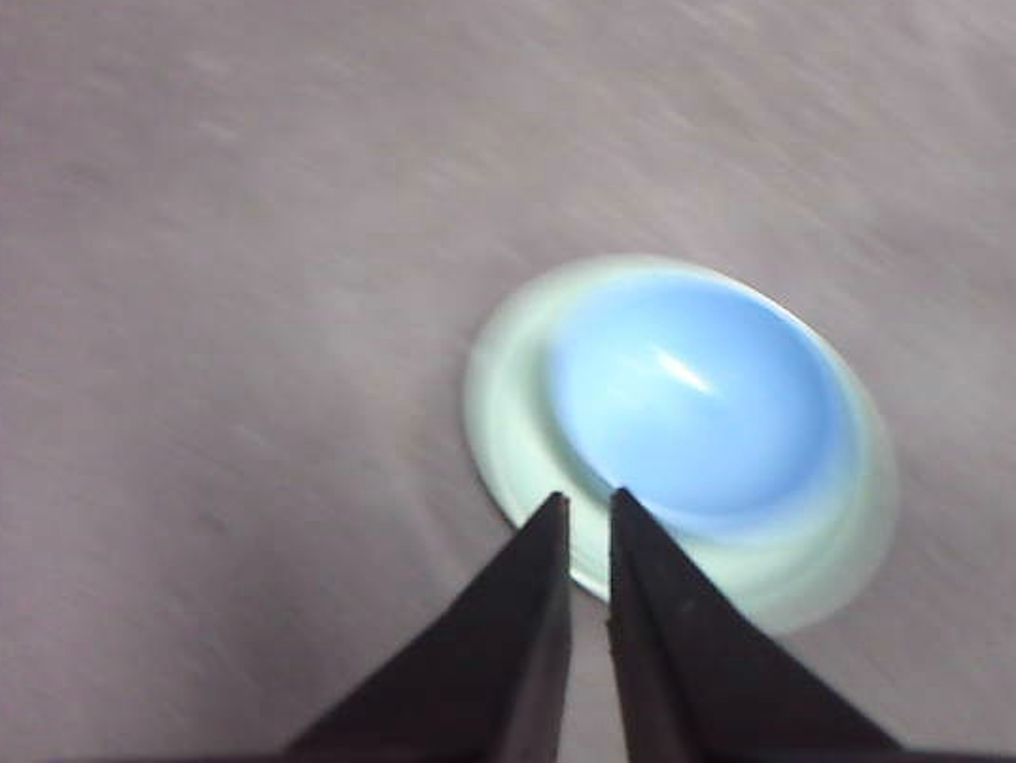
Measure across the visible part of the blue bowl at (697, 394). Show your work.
Real size ≈ 15.9 cm
Edge pixels: (568, 315), (837, 488)
Apparent size = √((837 − 568)² + (488 − 315)²) = 320 px
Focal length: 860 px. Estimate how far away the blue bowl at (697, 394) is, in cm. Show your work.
Depth = focal length × real size ÷ apparent size = 860 × 15.9 ÷ 320 = 42.7 cm
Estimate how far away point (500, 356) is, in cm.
44.7
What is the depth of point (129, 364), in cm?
43.4
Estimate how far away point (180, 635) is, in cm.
35.4
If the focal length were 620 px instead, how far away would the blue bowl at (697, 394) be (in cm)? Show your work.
Depth = focal length × real size ÷ apparent size = 620 × 15.9 ÷ 320 = 30.8 cm
